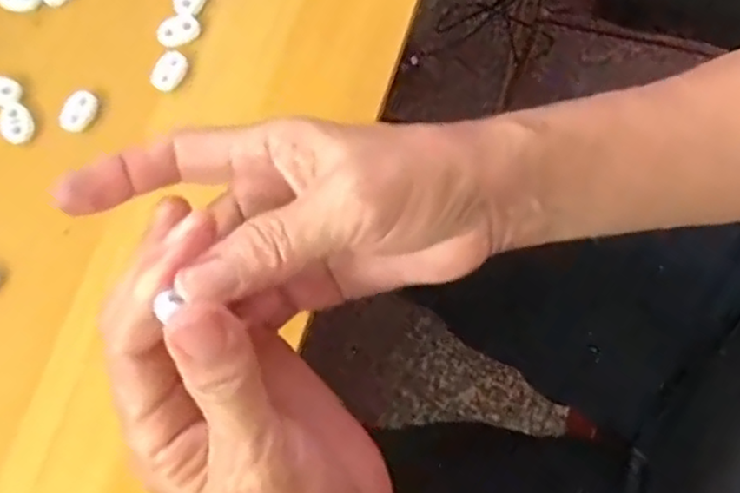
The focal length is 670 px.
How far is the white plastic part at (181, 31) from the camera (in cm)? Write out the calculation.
Edge pixels: (156, 31), (200, 31)
Actual span ~ 2.5 cm
Span in the image = 200 - 156 = 44 px
Depth = focal length * actual span / span in the image = 670 * 2.5 / 44 = 38.1 cm
